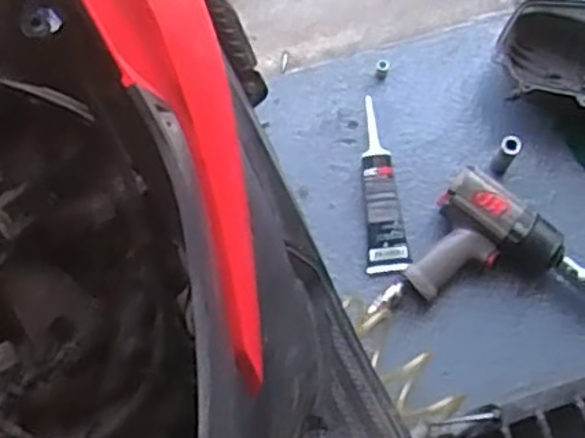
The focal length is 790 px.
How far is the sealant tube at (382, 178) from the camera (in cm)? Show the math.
Opposite edges: (370, 95), (380, 276)
True size ~ 24.4 cm
Size in pixels = sqrt((380 - 370)**2 + (276 - 95)**2) = 181 px
Distance = focal length * true size / size in pixels = 790 * 24.4 / 181 = 106.5 cm
